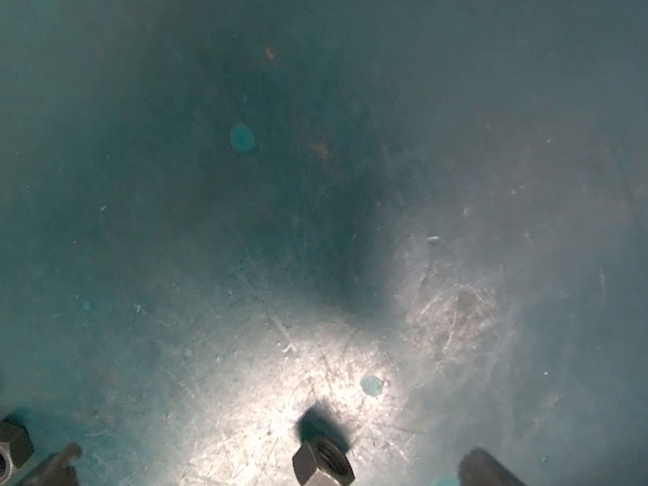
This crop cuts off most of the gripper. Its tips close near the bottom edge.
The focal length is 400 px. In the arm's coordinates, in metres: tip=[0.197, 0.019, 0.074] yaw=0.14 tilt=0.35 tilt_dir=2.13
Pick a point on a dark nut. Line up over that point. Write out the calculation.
Dark nut: pixel (321, 465)
Where the gripper would land: (287, 358)
Offset right in the picture ~ 0.014 m
Offset up in the picture ~ -0.030 m
Picture right, in the arm's axes = (cos(yaw), sin(yaw)) = (cos(0.14), sin(0.14)) = (0.990, 0.140)
Picture up, in the arm's axes = (-sin(yaw), cos(yaw)) = (-0.140, 0.990)
Move = offset right * picture right + offset up * picture up = 0.014 * (0.990, 0.140) + (-0.030) * (-0.140, 0.990) = (0.018, -0.028) m
New position = tip + move = (0.197, 0.019) + (0.018, -0.028) = (0.215, -0.009) m
Distance to move = sqrt(0.018**2 + (-0.028)**2) = 0.033 m
Lined up before the move (within 0.02 m)? 0.033 >= 0.02, so no
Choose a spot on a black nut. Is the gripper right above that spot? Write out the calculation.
Black nut: pixel (0, 453)
Where the gripper would land: (287, 358)
Offset right in the picture ~ -0.128 m
Offset up in the picture ~ -0.047 m
Picture right, in the arm's axes = (cos(yaw), sin(yaw)) = (cos(0.14), sin(0.14)) = (0.990, 0.140)
Picture up, in the arm's axes = (-sin(yaw), cos(yaw)) = (-0.140, 0.990)
Move = offset right * picture right + offset up * picture up = -0.128 * (0.990, 0.140) + (-0.047) * (-0.140, 0.990) = (-0.120, -0.064) m
New position = tip + move = (0.197, 0.019) + (-0.120, -0.064) = (0.077, -0.045) m
Distance to move = sqrt((-0.120)**2 + (-0.064)**2) = 0.136 m
Lined up (within 0.02 m)? 0.136 >= 0.02, so no
